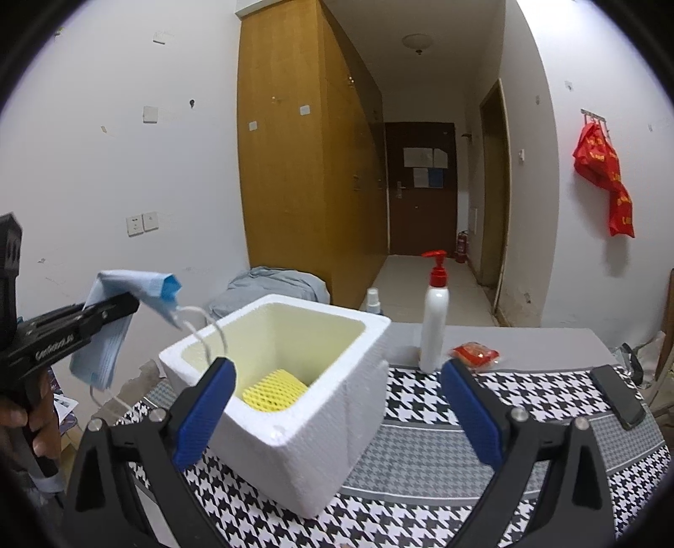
Which sits further from the lens, the point at <493, 171> or the point at <207, 475>?
the point at <493, 171>
Which sits further from the lens, the point at <249, 224> or the point at <494, 243>?
the point at <494, 243>
Which sits further from the lens, the point at <520, 249> or the point at <490, 277>?
the point at <490, 277>
